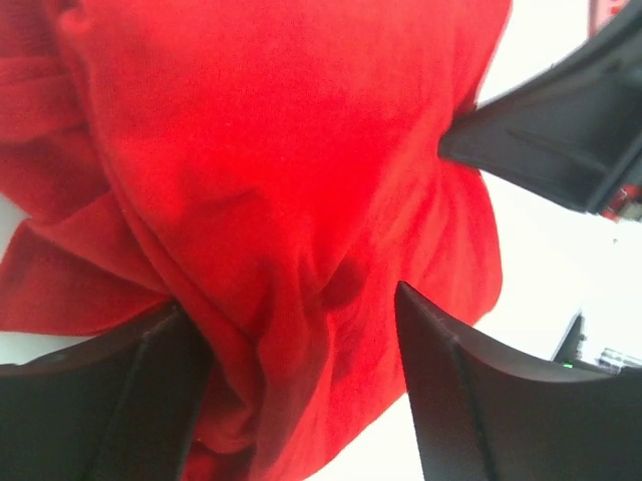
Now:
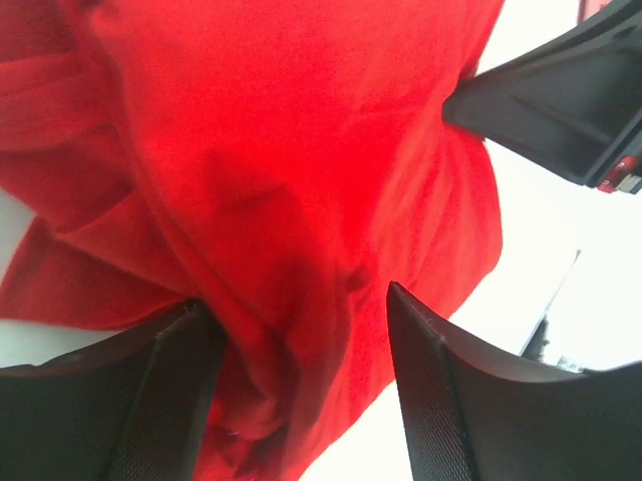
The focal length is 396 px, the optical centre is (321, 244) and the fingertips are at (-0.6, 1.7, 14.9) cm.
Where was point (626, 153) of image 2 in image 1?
[627, 182]
